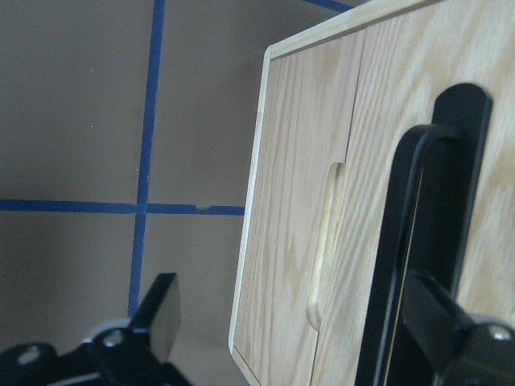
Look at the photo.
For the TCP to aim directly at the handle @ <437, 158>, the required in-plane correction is 70 mm right and 49 mm up.
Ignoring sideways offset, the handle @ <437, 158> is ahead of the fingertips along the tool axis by 31 mm.
